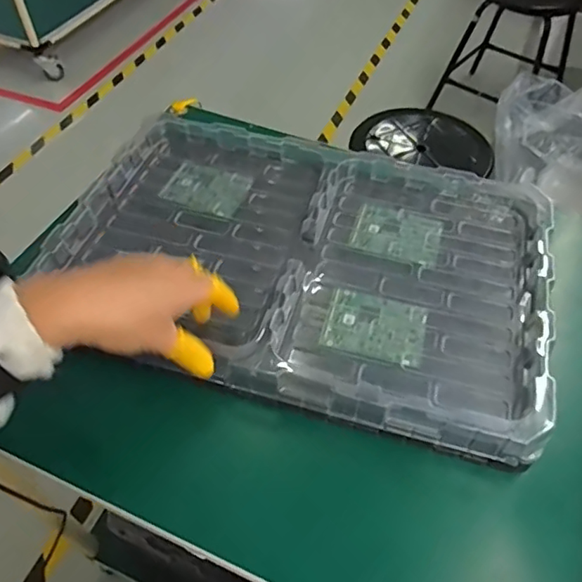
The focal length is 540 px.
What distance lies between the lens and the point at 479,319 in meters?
0.498

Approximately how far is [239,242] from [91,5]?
2073 millimetres

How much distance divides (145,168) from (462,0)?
7.483 feet

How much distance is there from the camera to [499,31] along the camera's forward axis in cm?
207.9

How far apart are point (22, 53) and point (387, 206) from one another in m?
1.950

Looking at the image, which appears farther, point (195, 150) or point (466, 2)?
point (466, 2)

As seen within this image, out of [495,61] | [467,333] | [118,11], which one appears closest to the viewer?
[467,333]

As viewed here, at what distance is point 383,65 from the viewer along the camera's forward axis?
82.21 inches

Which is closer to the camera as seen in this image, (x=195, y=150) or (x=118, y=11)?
(x=195, y=150)

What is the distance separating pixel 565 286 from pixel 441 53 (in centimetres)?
184.3

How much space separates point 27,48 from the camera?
1970 millimetres

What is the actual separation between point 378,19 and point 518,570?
2242 millimetres

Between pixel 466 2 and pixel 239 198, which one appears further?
pixel 466 2

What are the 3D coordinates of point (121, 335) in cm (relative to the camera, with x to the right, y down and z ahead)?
(-11.8, 3.1, 37.2)

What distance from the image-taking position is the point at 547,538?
0.511 m

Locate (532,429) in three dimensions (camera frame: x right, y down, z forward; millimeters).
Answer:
(183, 104, 405)

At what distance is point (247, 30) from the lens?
90.97 inches

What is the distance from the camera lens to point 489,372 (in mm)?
463

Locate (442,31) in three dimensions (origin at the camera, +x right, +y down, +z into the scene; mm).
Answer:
(638, -1093, 2257)

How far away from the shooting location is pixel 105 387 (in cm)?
44.8

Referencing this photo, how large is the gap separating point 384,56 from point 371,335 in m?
1.925

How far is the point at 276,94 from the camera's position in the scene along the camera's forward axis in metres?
2.293

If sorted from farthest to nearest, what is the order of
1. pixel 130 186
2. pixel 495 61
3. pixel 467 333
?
pixel 495 61 → pixel 130 186 → pixel 467 333
